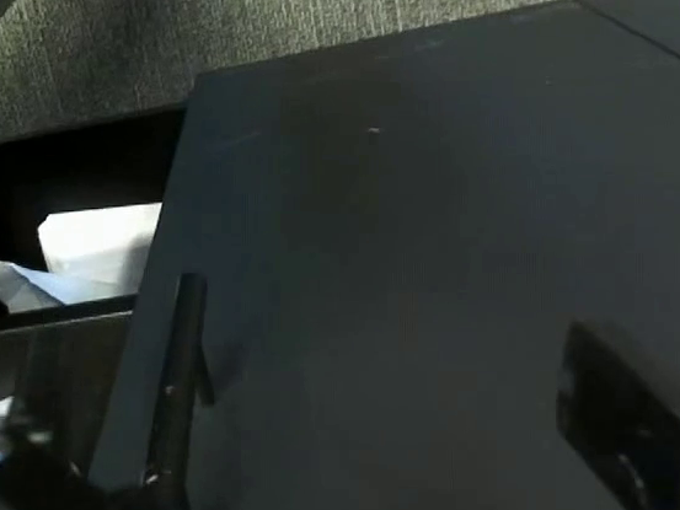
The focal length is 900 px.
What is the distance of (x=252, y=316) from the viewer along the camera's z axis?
0.377m

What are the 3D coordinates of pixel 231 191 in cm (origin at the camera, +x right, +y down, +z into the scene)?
(-6.4, -3.7, 52.5)

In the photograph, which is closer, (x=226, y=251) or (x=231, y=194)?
(x=226, y=251)

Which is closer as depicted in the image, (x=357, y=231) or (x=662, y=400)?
(x=662, y=400)

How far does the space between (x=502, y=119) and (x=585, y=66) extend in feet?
0.343

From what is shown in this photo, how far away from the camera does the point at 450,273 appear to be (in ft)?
1.270

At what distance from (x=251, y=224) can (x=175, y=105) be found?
391 mm

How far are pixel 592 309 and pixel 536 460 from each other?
8.8cm

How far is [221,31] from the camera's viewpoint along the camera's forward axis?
900 mm

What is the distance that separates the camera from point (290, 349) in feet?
1.144

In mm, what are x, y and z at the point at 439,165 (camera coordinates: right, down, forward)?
(51, -48, 500)

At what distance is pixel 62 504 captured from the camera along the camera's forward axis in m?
0.093

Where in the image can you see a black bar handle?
(177, 374)

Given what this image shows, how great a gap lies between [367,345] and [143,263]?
50.3 cm

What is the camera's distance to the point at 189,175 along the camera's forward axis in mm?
574

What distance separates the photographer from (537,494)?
259 mm

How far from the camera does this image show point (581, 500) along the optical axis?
255mm

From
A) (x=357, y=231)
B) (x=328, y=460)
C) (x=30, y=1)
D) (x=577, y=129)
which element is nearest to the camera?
(x=328, y=460)
